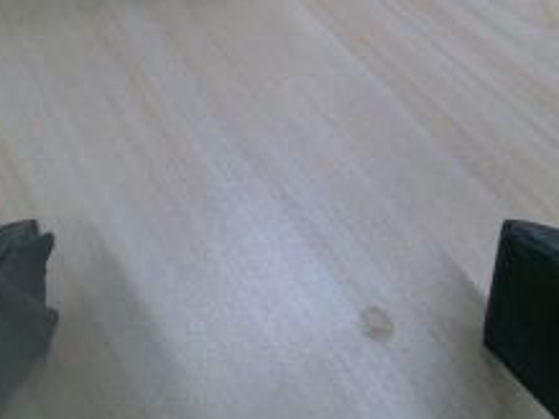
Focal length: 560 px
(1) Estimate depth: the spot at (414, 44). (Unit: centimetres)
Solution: 14.1 cm
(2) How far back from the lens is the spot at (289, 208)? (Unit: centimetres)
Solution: 11.5 cm
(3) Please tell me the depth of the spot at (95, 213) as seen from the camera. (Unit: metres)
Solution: 0.110 m
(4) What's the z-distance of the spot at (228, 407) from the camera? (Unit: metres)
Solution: 0.094 m
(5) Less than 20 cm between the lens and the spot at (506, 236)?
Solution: Yes
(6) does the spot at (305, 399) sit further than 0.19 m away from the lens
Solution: No
